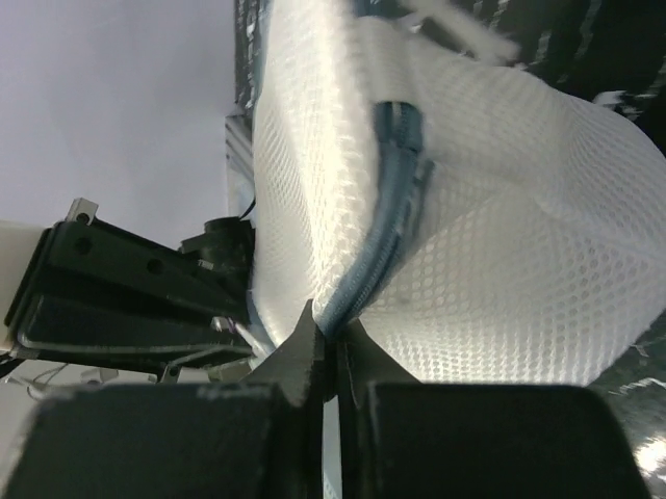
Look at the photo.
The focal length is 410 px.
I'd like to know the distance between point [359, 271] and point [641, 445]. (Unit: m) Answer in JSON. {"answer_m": 0.238}
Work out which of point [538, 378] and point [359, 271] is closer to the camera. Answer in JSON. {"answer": "point [359, 271]"}
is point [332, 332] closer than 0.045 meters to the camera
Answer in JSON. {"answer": false}
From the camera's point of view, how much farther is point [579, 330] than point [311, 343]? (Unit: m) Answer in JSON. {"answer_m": 0.051}
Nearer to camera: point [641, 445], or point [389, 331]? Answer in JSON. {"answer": "point [389, 331]"}
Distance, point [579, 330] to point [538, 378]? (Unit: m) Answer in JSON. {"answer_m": 0.024}
